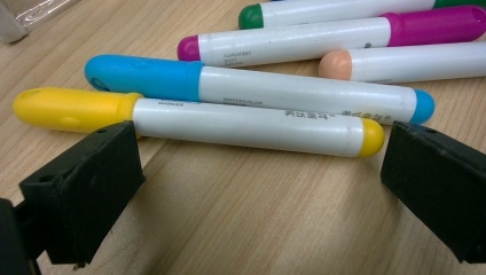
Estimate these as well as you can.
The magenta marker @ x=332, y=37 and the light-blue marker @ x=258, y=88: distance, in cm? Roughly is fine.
4 cm.
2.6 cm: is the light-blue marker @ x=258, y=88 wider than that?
No.
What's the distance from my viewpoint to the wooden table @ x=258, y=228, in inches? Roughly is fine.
3 in.
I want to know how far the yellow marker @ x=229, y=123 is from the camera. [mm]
87 mm.
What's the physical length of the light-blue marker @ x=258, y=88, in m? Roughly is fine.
0.13 m.
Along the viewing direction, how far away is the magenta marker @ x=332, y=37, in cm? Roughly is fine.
10 cm.
